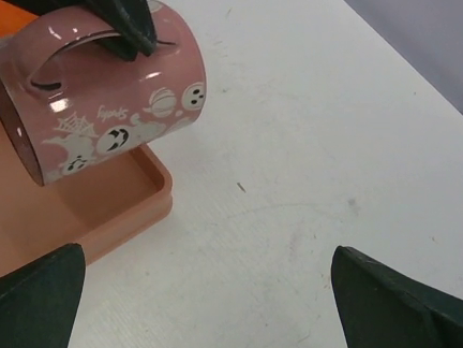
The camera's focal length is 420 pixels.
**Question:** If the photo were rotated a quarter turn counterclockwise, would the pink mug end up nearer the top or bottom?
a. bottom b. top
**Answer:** a

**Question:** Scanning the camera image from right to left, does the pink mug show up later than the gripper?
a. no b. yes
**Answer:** b

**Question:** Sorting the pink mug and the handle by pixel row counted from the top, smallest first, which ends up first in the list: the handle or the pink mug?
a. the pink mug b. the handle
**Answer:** b

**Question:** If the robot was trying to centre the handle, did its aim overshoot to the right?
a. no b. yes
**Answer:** b

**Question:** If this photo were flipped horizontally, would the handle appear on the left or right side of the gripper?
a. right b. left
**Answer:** a

